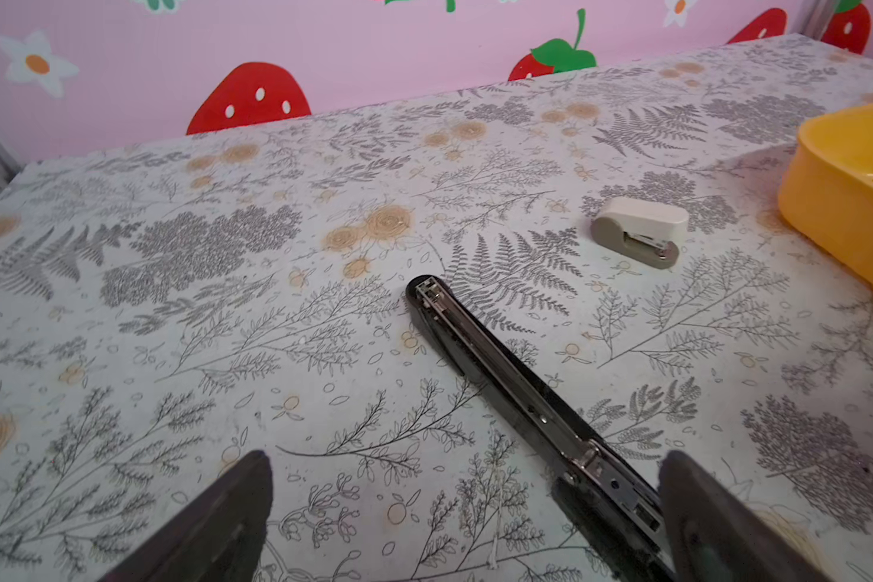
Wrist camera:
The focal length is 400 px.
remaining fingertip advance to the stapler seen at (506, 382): 0.099 metres.
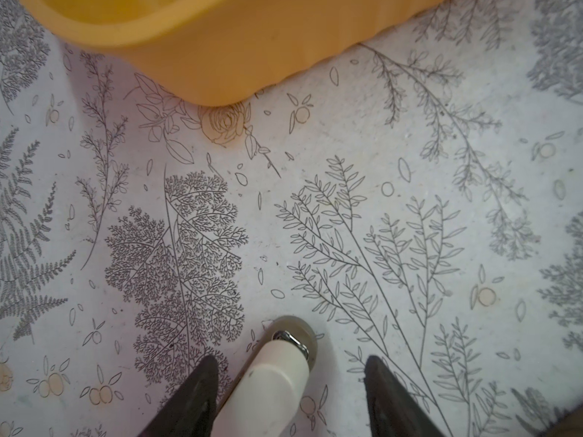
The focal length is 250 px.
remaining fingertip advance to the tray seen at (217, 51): 0.039 metres.
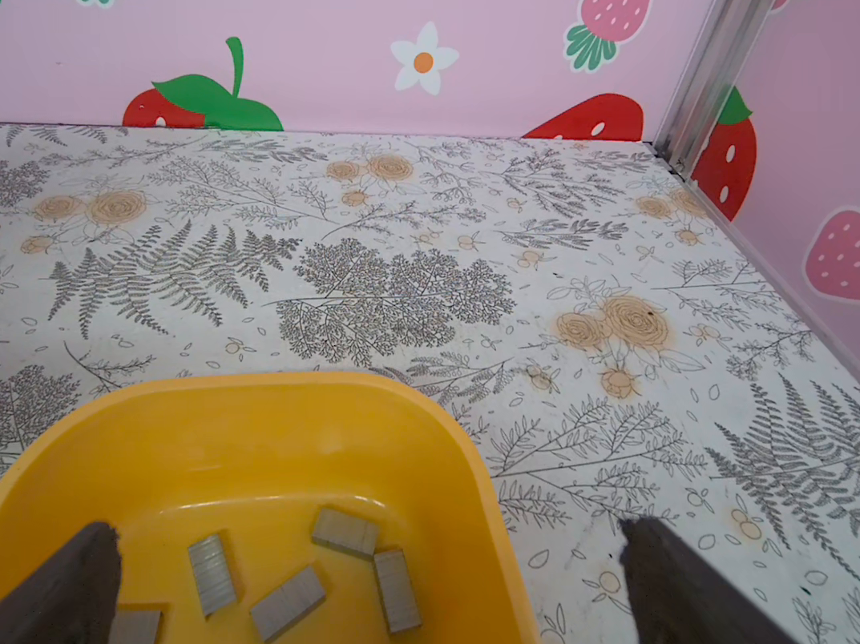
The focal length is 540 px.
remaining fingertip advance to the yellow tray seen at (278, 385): 0.104 metres.
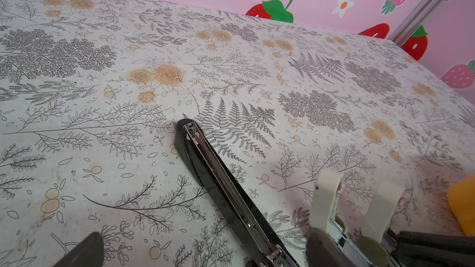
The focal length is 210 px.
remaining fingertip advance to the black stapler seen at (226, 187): 0.083 metres.
